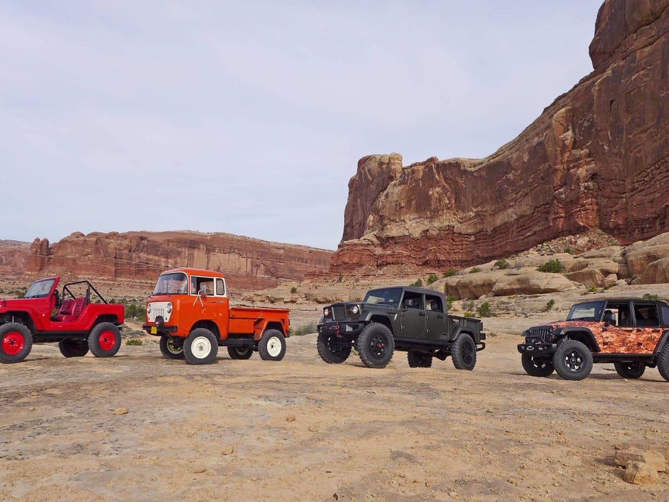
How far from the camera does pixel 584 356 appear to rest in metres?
11.1

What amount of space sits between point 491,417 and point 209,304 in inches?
331

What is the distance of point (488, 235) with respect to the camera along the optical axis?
253 ft

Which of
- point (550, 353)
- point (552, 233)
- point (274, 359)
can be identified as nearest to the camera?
point (550, 353)

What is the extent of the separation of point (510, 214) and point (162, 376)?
68756 millimetres

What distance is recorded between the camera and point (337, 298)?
70200 mm

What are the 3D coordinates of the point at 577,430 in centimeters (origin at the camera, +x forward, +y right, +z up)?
(605, 299, -221)

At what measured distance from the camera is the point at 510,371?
14.4 meters

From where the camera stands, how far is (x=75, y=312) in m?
14.0

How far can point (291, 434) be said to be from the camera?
18.0 feet

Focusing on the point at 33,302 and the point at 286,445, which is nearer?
the point at 286,445

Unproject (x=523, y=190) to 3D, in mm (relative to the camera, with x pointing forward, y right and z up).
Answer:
(68499, 26321, 8432)

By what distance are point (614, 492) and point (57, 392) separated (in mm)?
7507

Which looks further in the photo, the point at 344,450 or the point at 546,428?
the point at 546,428

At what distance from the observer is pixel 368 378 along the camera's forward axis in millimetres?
9956

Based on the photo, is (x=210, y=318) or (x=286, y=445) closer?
(x=286, y=445)

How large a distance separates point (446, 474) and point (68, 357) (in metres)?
14.1

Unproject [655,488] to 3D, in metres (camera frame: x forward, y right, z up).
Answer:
(3.99, 2.60, -1.93)

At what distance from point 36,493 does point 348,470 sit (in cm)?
245

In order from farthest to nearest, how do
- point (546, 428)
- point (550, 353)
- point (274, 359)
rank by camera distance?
point (274, 359)
point (550, 353)
point (546, 428)

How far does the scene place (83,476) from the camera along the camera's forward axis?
4.01 metres

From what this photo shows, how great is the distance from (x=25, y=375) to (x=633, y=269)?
37908 mm

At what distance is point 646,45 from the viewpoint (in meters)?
49.4
